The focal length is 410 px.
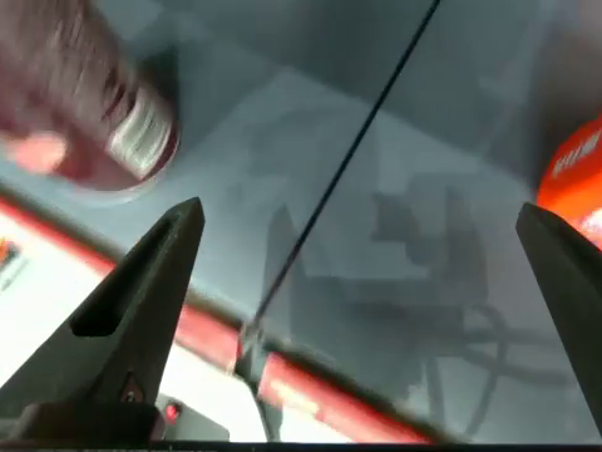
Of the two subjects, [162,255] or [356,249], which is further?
[356,249]

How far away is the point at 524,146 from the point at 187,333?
0.637 feet

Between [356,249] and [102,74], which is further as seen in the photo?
[356,249]

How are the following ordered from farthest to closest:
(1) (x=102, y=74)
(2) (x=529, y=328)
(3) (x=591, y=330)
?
1. (2) (x=529, y=328)
2. (1) (x=102, y=74)
3. (3) (x=591, y=330)

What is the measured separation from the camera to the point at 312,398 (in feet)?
0.606

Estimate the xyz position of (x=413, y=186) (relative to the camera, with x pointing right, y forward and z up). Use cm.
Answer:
(5.7, 20.3, 2.0)

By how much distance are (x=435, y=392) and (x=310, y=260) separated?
0.267ft

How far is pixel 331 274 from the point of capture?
0.193m

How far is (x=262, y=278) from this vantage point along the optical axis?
195 mm

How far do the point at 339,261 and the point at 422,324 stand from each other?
0.157 ft

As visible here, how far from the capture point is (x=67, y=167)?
16.4 cm

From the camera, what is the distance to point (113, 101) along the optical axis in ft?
0.498

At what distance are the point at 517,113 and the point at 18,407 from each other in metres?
0.231

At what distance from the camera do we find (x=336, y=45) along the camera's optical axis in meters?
0.226

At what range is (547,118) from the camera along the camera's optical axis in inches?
8.19

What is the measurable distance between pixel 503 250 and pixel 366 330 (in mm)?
77

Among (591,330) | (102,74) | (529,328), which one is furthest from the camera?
(529,328)

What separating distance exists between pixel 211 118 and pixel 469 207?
0.458ft

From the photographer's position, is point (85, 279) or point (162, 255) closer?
point (162, 255)

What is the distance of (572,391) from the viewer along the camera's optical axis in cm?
17.5

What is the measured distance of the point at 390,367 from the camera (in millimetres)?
181

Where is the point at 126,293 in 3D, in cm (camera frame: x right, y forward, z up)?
(-3.7, 9.2, -1.4)

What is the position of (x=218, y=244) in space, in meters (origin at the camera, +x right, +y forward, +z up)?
(-0.038, 0.200, -0.009)
